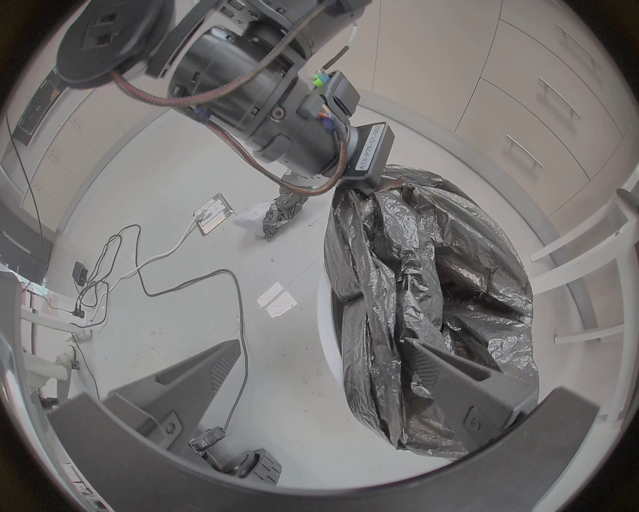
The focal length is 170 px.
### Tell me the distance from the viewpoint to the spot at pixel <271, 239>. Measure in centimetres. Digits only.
42.8

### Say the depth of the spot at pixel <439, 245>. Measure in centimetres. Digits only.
14.6

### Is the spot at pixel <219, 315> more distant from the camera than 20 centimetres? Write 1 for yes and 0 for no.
1

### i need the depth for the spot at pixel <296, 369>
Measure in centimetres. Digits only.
31.7

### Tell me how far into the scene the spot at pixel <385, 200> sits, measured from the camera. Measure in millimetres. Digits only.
141

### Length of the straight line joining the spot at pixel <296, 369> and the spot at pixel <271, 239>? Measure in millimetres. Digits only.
307

